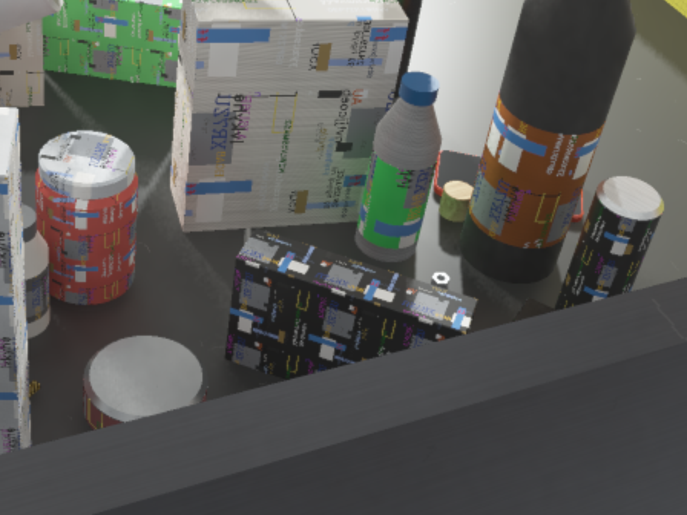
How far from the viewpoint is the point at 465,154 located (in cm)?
114.1

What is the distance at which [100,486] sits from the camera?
9.11 inches

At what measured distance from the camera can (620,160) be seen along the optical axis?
1.189m

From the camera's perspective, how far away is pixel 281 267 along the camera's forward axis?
83.2 centimetres

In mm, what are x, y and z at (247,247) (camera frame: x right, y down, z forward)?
(-68, -7, 843)

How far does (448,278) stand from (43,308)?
33.1cm

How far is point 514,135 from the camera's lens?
934 mm

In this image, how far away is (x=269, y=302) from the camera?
2.783 ft

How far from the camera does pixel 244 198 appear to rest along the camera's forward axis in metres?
0.997

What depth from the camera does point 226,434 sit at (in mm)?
246

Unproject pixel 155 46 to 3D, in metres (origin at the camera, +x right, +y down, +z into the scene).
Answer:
(-0.178, -0.200, 1.140)
